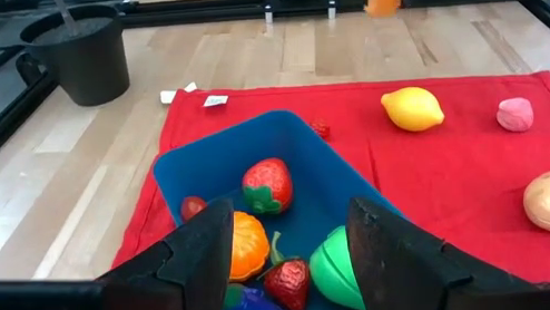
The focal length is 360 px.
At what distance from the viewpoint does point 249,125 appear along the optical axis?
31.0 centimetres

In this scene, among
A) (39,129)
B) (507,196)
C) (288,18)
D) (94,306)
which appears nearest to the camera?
(94,306)

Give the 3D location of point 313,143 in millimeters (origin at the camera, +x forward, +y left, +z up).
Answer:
(294, -31, 10)

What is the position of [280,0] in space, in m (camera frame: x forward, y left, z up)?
(0.627, -0.008, 0.269)

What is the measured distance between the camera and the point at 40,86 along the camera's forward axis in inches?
19.47

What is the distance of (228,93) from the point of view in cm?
46.3

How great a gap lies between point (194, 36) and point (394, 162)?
1.382ft

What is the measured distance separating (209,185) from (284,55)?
28.1cm

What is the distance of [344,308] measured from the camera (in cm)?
24.6

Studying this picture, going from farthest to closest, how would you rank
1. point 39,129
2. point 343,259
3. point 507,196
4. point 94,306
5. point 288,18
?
point 288,18 > point 39,129 > point 507,196 > point 343,259 > point 94,306

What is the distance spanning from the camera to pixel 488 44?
50.2 cm

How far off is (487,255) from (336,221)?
0.110 metres

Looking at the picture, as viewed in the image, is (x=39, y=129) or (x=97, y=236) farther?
(x=39, y=129)

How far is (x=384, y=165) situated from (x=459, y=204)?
0.071m

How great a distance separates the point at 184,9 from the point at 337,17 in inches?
11.26

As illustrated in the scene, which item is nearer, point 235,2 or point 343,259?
point 343,259

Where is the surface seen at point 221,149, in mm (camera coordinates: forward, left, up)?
(308, 47, 4)

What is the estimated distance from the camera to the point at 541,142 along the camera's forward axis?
35.0 centimetres

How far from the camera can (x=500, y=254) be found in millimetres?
268

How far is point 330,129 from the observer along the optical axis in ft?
1.259

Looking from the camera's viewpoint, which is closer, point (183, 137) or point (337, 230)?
point (337, 230)

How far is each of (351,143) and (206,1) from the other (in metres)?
0.463

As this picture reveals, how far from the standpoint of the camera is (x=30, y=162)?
398 millimetres
